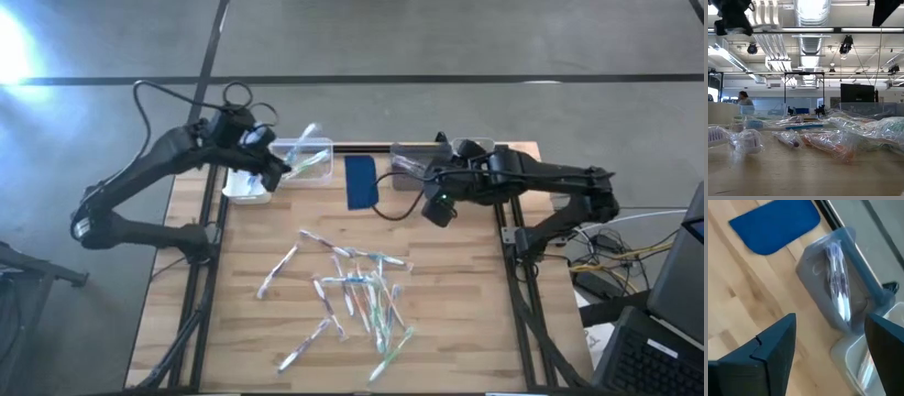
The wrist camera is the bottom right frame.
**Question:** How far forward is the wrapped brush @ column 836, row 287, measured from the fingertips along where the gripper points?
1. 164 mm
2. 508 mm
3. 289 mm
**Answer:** 3.

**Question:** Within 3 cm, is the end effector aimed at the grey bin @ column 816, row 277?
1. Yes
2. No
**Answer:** 2.

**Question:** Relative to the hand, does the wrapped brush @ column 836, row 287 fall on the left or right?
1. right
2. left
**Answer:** 1.

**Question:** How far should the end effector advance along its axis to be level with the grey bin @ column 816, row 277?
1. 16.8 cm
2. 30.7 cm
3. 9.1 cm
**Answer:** 2.

